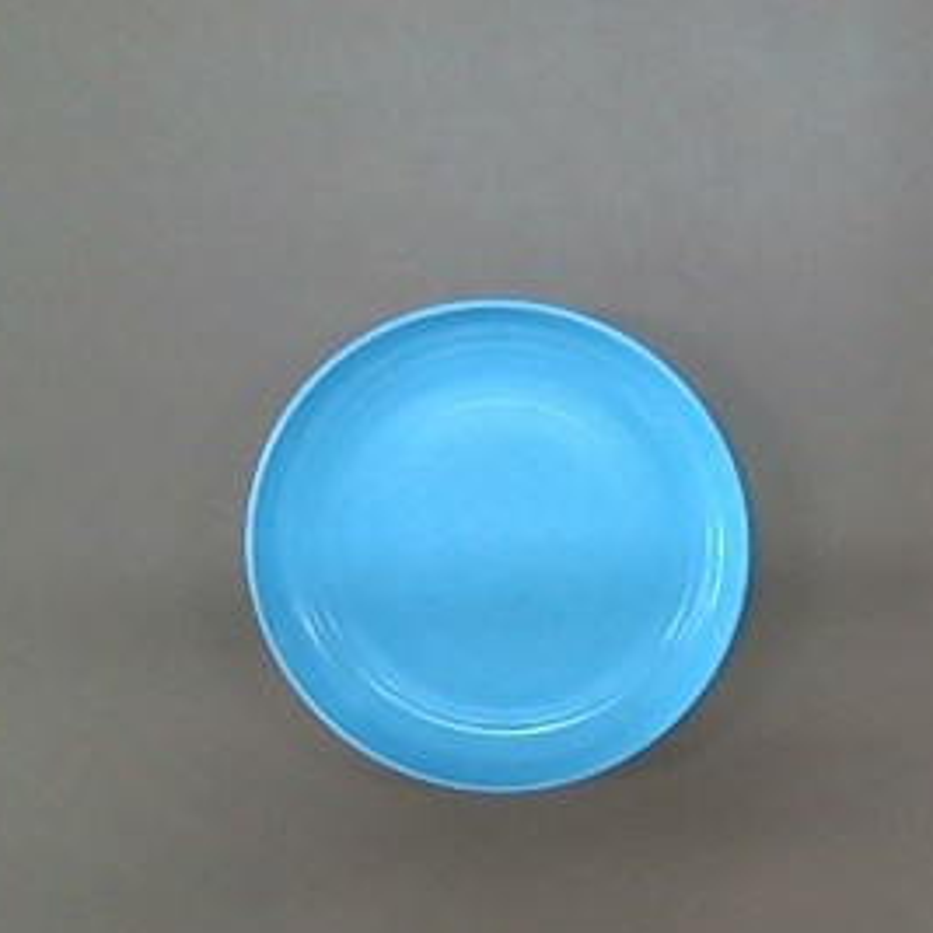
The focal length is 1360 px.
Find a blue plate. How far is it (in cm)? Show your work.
Pixel: (494, 543)
Opposite edges: (246, 545), (746, 545)
Apparent size = 746 - 246 = 500 px
Actual size ≈ 19.7 cm
Distance = focal length · actual size / apparent size = 1360 · 19.7 / 500 = 53.6 cm
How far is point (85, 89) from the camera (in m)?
0.520
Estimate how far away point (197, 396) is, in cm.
54.2
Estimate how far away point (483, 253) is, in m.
0.536
